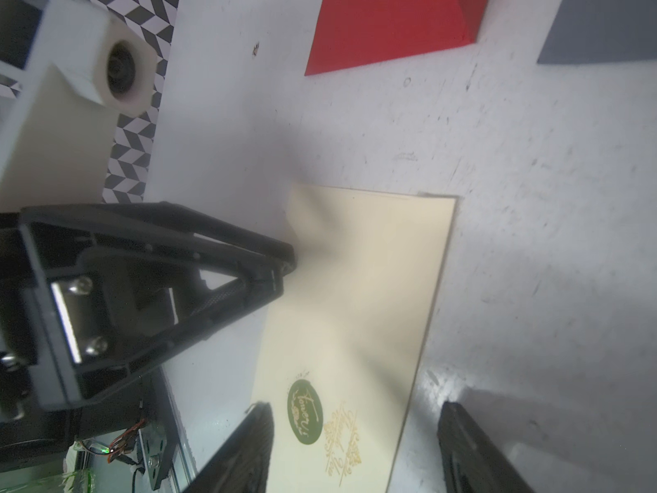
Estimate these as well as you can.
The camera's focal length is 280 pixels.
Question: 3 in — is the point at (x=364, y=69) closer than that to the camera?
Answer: No

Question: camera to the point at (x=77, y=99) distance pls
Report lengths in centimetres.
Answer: Approximately 12.0 cm

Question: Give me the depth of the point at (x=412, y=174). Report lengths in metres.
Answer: Approximately 0.115 m

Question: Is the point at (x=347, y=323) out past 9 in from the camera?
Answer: No

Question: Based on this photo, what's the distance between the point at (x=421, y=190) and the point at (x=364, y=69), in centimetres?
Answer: Approximately 7.2 cm

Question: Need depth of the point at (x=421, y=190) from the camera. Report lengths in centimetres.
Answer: Approximately 11.1 cm

